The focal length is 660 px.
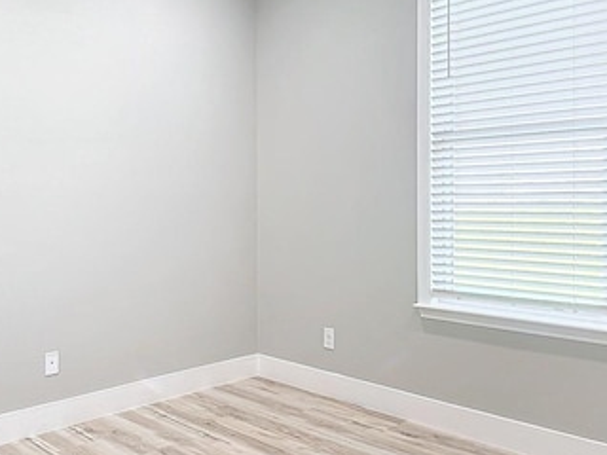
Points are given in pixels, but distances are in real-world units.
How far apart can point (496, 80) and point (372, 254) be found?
120 centimetres

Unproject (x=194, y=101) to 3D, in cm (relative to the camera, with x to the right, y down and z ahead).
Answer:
(-70, -81, 415)

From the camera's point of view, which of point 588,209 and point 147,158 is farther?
point 147,158

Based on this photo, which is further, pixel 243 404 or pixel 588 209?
pixel 243 404

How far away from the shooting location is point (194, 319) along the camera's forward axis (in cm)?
420

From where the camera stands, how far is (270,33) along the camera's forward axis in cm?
442

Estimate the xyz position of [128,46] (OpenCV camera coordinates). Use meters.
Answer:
(-1.03, -1.06, 3.78)

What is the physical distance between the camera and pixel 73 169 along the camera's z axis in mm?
3554

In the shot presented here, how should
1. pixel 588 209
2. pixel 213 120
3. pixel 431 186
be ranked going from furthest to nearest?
1. pixel 213 120
2. pixel 431 186
3. pixel 588 209

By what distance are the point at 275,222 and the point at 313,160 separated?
0.54m

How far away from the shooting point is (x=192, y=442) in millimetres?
3359

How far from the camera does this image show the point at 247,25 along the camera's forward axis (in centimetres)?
447

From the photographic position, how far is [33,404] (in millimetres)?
3435

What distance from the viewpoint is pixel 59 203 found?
3500 mm

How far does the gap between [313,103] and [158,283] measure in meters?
1.48

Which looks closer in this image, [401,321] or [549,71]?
[549,71]

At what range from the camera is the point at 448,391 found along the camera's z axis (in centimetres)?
351

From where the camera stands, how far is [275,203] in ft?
14.5

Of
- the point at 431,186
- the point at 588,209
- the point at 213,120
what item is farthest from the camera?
the point at 213,120

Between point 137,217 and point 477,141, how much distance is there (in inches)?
77.0

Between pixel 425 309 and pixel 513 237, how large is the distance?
2.05 feet

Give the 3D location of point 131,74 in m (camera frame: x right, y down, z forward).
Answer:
(-1.01, -0.90, 3.80)

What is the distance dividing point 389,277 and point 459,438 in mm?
911
